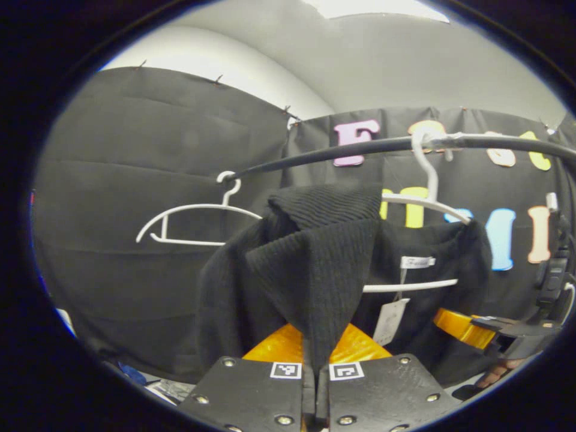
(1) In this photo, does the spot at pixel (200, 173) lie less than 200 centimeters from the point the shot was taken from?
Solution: Yes.
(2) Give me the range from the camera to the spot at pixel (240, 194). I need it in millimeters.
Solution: The depth is 1006 millimeters.
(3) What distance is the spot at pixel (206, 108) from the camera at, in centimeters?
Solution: I'd estimate 86.3 centimeters.
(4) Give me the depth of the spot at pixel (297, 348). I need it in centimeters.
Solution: The depth is 7.6 centimeters.
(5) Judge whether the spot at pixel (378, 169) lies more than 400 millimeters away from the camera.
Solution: Yes.
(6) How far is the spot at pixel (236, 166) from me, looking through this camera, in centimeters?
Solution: 99.2 centimeters from the camera.
